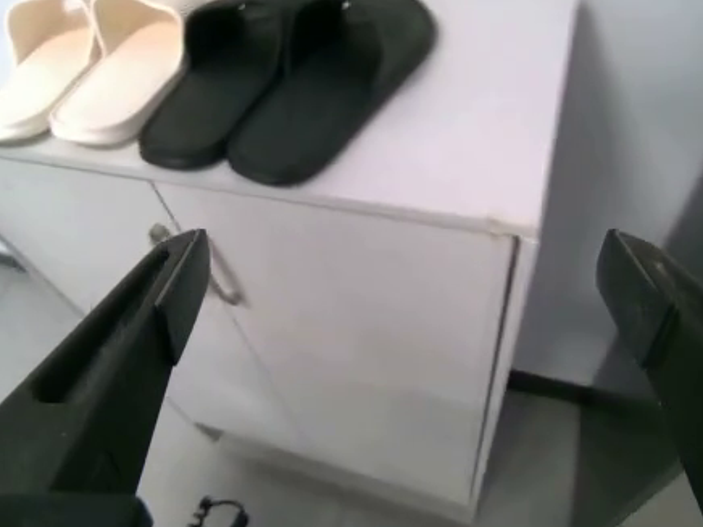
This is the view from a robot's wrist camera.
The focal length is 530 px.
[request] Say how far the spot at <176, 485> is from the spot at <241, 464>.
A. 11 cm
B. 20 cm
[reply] A
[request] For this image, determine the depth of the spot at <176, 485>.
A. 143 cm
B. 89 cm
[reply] B
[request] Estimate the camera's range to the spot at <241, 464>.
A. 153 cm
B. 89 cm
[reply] B
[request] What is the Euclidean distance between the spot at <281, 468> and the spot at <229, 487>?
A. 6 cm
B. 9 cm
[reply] B
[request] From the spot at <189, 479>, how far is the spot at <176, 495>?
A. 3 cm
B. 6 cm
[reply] A
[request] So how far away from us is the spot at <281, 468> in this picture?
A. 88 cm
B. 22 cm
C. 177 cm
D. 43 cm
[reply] A
